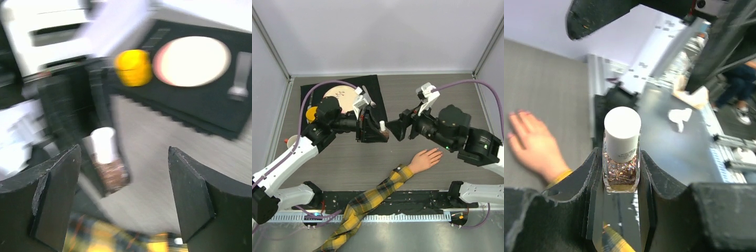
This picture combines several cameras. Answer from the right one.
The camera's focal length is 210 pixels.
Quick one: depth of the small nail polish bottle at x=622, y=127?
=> Roughly 9 cm.
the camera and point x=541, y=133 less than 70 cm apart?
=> Yes.
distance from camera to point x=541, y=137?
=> Roughly 45 cm.
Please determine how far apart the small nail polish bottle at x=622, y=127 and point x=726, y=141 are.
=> Roughly 83 cm.
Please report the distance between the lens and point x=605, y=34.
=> Roughly 71 cm.
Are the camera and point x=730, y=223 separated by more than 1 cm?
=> Yes.
